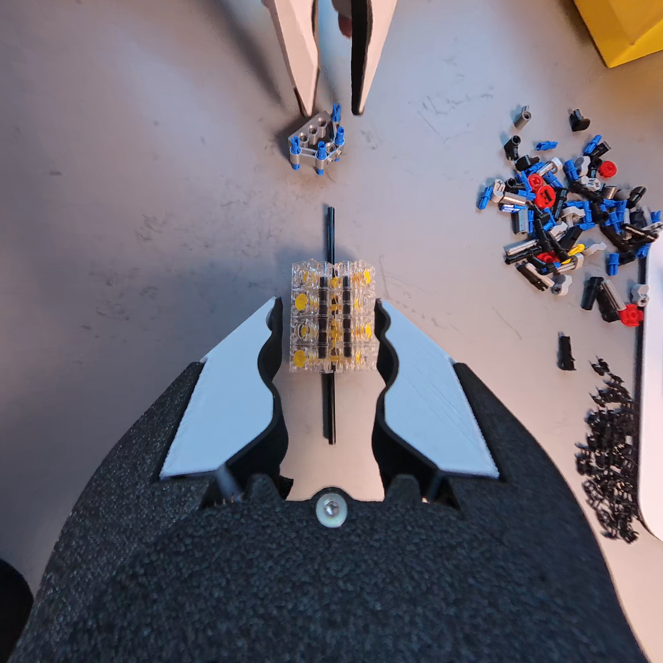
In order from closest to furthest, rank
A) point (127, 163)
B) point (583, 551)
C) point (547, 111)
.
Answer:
point (583, 551), point (127, 163), point (547, 111)

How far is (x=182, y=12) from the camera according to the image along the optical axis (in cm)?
19.2

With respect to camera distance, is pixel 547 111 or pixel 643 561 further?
pixel 547 111

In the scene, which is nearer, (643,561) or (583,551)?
(583,551)

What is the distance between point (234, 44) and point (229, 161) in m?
0.09

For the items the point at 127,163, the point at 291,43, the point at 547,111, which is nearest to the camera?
the point at 291,43

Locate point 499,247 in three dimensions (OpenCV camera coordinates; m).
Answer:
(0.121, -0.061, 0.200)

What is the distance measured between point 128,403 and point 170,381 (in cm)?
2.6

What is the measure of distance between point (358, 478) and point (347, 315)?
0.10 metres

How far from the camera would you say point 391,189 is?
19.6cm

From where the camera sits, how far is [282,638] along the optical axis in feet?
0.12

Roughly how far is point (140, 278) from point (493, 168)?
25.7 cm

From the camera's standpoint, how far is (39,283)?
0.544 ft

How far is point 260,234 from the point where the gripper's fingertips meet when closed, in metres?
0.07

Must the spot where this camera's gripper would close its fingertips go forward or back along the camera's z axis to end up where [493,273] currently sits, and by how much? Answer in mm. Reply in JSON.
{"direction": "forward", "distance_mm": 45}

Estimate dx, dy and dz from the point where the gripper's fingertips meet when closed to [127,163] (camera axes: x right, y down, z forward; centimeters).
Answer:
(-13.1, -9.3, 2.6)

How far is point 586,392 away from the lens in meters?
0.20

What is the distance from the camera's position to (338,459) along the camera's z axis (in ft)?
0.57

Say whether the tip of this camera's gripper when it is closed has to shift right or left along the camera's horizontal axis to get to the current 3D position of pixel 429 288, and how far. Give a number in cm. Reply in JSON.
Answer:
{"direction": "right", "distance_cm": 6.8}

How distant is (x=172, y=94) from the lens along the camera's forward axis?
0.611 ft

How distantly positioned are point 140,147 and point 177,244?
69 millimetres

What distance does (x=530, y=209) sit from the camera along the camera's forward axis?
0.667 feet

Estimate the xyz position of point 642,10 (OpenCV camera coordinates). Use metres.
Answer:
(0.208, -0.215, 0.186)

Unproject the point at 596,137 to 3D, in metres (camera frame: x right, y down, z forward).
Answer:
(0.202, -0.147, 0.211)

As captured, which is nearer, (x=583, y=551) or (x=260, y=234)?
(x=583, y=551)

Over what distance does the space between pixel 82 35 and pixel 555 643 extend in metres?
0.34

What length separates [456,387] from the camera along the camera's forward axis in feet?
0.28
